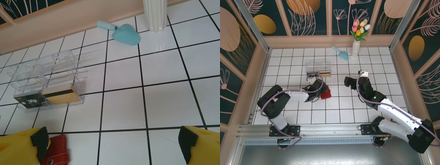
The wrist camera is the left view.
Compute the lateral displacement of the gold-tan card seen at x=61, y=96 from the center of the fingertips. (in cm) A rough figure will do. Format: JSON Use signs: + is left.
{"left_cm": 13}
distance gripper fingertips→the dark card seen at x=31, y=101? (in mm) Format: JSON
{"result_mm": 357}
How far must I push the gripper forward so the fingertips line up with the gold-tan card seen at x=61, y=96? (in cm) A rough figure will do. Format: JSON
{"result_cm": 22}
